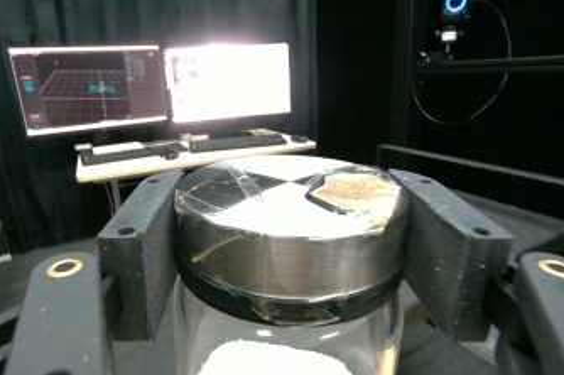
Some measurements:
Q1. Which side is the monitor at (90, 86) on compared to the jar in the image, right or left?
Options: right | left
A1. left

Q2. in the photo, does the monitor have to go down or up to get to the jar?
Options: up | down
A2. down

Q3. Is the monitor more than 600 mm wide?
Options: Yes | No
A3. No

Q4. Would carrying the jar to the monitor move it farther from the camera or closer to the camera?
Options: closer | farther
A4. farther

